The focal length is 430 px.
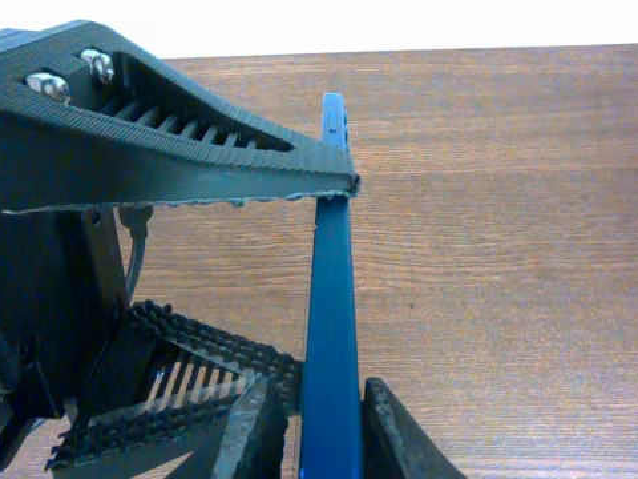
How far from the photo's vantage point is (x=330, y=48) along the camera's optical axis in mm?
451

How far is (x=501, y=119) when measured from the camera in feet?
1.375

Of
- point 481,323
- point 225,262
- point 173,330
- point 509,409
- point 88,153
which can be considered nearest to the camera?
point 88,153

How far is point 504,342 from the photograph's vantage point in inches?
13.47

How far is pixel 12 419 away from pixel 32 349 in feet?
0.101

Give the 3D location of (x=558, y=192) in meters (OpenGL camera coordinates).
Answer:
(0.218, 0.043, -0.389)

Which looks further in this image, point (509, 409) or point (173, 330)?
point (509, 409)

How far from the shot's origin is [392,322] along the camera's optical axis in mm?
350

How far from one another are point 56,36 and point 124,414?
0.101m

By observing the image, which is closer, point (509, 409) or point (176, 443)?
point (176, 443)

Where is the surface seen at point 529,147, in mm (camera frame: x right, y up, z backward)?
(201, 88, -407)

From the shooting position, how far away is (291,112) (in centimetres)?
42.7

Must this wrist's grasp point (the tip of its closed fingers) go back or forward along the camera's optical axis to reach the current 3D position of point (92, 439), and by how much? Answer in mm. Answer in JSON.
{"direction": "forward", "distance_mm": 26}

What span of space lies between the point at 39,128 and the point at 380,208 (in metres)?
0.332

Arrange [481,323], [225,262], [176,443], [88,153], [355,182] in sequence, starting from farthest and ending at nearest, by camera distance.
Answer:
[225,262], [481,323], [176,443], [355,182], [88,153]

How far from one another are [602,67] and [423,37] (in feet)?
0.619

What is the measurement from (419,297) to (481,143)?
0.166 m

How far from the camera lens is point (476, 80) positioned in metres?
0.437

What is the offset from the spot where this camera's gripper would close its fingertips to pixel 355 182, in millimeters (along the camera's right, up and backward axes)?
(8, 48, -8)

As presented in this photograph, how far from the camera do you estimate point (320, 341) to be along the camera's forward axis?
80 mm

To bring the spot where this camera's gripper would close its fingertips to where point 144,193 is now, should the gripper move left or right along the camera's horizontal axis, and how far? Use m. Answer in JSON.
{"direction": "left", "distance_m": 0.034}

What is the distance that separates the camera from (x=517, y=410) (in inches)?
12.74

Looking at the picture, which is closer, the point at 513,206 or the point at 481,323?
the point at 481,323

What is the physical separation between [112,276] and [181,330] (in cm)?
3.0

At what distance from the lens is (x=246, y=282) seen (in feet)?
1.197

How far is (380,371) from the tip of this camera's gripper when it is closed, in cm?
25.5

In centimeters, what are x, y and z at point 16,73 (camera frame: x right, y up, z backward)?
(-5.6, 3.0, -7.9)
